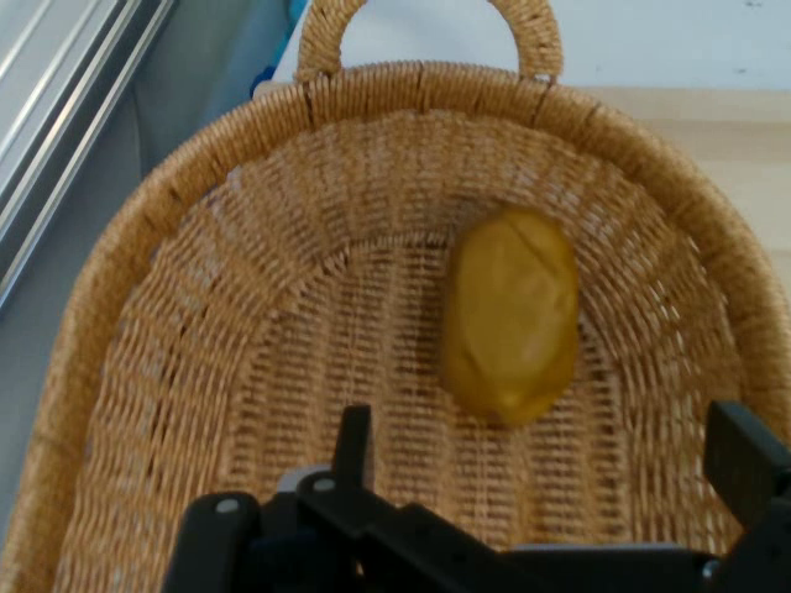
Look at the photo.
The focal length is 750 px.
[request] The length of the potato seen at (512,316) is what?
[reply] About 89 mm
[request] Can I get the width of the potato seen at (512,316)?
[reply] About 51 mm
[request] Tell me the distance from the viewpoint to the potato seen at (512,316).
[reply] About 276 mm
